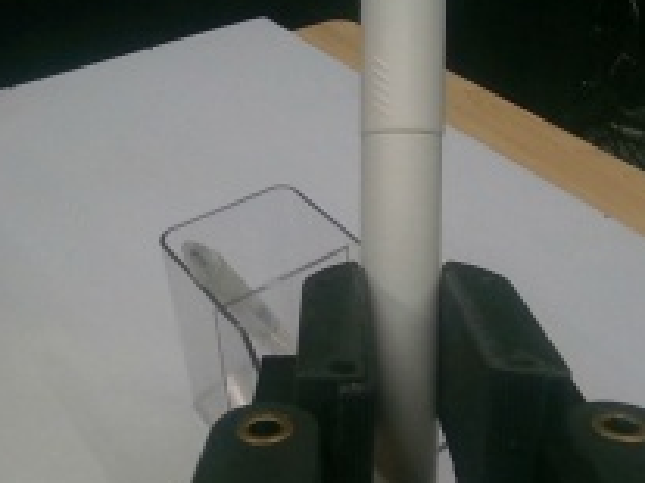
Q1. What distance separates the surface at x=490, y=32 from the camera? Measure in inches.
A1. 72.6 in

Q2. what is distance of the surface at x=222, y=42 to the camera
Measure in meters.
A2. 0.643 m

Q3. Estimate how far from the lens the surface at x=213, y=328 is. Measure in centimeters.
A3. 24.4 cm

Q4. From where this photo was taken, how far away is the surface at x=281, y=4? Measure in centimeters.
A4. 83.7 cm

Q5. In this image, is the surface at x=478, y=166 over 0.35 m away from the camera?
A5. yes

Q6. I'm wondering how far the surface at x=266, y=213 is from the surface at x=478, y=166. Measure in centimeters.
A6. 24.9 cm

